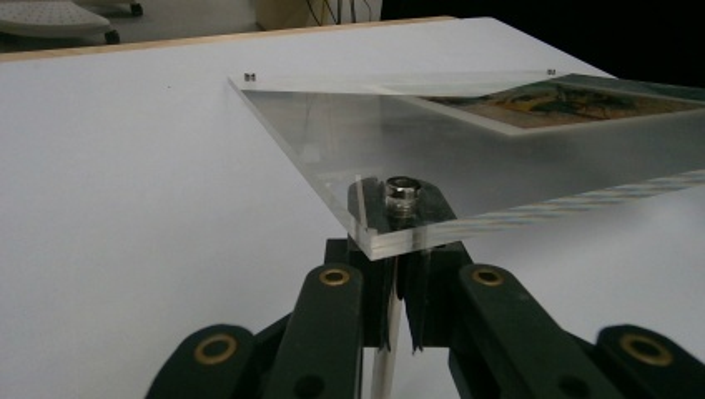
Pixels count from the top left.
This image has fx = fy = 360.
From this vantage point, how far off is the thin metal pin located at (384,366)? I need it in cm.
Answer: approximately 8.7 cm
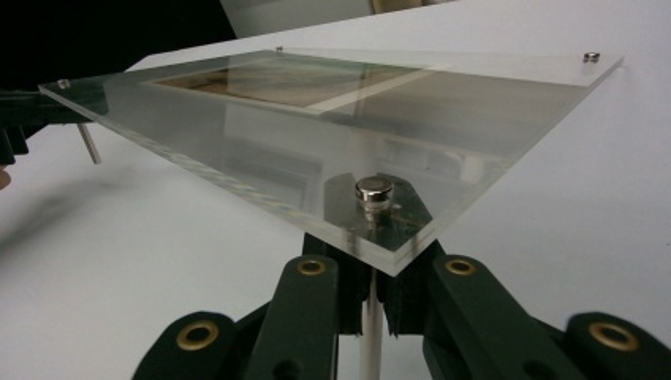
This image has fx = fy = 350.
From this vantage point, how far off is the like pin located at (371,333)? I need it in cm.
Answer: approximately 8.8 cm
